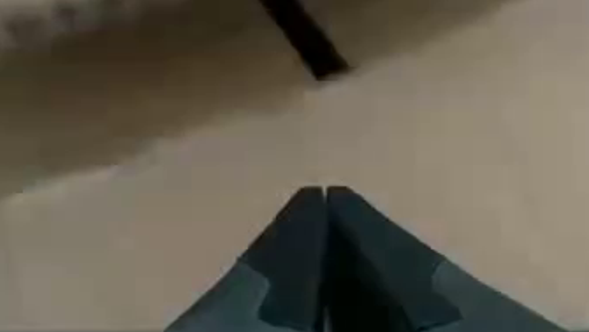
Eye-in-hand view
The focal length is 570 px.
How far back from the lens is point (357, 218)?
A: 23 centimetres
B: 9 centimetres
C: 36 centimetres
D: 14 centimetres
B
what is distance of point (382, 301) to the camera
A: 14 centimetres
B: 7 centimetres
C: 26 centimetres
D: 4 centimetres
B
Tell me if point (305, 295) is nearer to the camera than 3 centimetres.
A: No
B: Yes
A
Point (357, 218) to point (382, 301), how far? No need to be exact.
2 centimetres
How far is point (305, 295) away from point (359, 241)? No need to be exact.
2 centimetres
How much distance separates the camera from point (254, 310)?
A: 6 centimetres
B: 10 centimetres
A
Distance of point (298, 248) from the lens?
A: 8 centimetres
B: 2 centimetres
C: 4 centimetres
A
